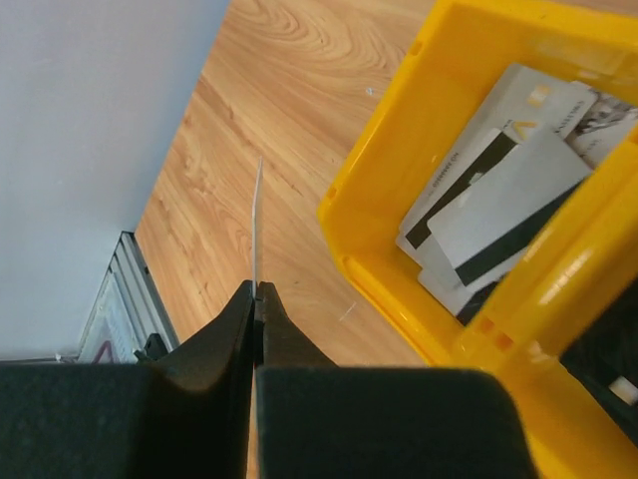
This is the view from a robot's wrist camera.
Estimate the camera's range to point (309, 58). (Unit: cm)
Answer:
Around 40.2 cm.
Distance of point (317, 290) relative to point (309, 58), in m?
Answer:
Around 0.217 m.
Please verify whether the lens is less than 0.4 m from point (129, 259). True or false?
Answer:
False.
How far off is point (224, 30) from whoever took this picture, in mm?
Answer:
Around 518 mm.
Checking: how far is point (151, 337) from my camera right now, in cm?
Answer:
Around 55.0 cm.
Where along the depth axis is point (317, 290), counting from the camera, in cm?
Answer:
Around 36.2 cm.
